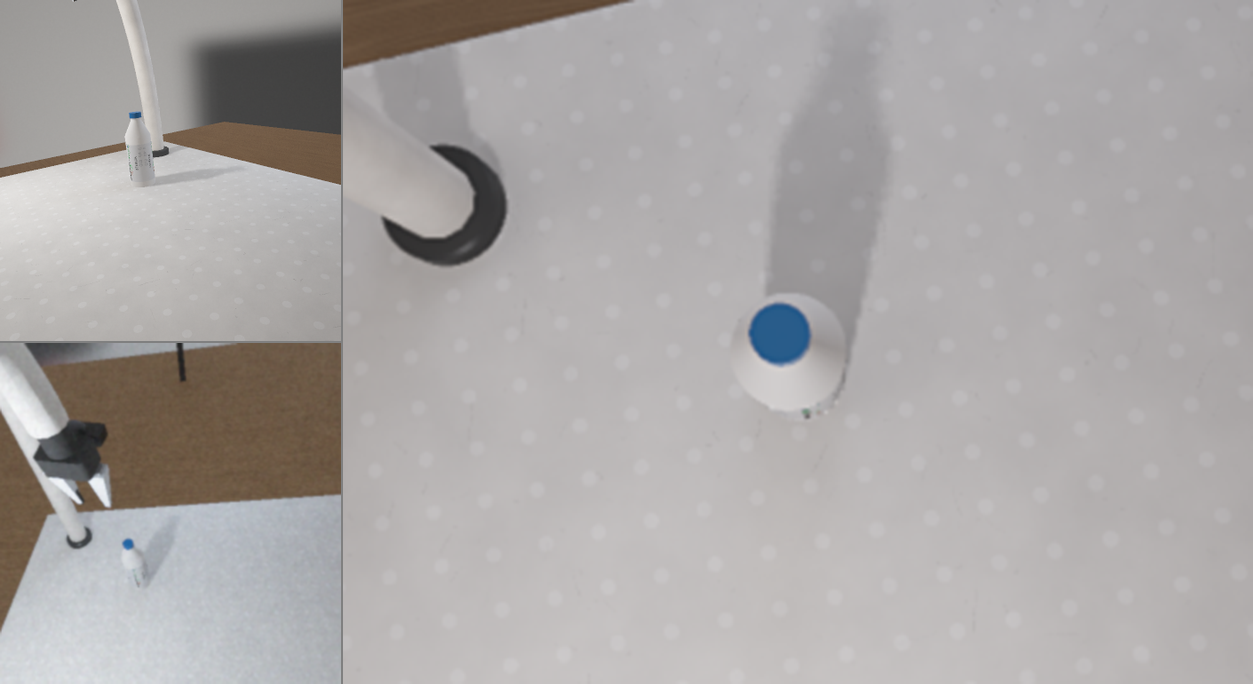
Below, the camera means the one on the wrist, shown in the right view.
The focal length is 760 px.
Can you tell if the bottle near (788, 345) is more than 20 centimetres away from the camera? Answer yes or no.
yes
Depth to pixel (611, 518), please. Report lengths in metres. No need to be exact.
0.54 metres
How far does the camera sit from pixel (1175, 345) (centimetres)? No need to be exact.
54 centimetres
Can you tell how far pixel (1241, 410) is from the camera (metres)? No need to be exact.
0.53 metres
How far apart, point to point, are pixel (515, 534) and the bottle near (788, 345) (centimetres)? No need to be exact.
30 centimetres
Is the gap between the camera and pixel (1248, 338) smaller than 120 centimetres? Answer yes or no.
yes
